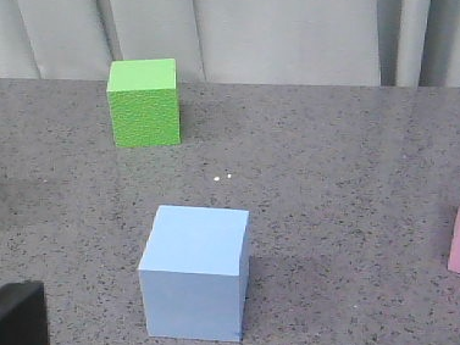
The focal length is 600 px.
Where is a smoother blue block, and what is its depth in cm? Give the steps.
Position in the image: (194, 267)
Edge pixels: (189, 338), (197, 207)
Span in the image = √((197 − 189)² + (338 − 207)²) = 131 px
Actual span ≈ 8.4 cm
Distance = focal length × actual span ÷ span in the image = 600 × 8.4 ÷ 131 = 38.5 cm
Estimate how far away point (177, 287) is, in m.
0.356
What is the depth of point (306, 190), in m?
0.511
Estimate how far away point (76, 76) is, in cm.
67.3
